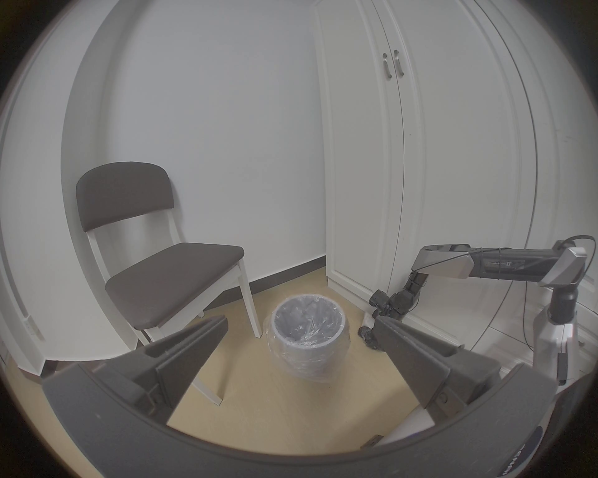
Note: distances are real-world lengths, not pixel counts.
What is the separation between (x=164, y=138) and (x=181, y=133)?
0.260 feet

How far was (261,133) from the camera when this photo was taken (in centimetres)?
73.2

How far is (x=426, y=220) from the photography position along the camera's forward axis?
41.8 centimetres

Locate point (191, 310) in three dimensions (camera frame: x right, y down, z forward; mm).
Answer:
(-255, 167, 321)

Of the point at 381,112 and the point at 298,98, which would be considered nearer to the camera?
the point at 381,112

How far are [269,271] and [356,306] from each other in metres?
0.553

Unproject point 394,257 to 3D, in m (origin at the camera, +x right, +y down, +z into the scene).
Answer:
(0.355, 0.065, 0.545)

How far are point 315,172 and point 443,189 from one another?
2.472ft

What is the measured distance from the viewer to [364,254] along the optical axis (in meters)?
0.672

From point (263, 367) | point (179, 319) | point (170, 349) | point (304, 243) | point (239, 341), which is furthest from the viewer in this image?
point (304, 243)

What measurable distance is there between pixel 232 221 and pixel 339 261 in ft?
1.949

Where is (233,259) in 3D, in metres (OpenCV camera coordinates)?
(-0.199, 0.058, 0.469)

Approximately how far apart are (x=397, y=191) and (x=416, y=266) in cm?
26.7

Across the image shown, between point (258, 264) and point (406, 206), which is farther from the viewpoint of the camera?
point (258, 264)

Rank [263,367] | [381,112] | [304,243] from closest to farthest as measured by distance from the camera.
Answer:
[381,112], [263,367], [304,243]

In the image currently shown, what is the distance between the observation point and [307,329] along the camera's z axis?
568 millimetres

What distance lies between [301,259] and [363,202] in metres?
0.618

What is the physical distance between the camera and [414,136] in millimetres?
368

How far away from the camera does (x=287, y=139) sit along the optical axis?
0.816 meters

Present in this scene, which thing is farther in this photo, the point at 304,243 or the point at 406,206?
the point at 304,243

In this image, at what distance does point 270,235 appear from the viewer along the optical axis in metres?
0.929

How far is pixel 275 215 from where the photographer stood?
910 millimetres

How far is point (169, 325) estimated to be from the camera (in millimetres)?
258
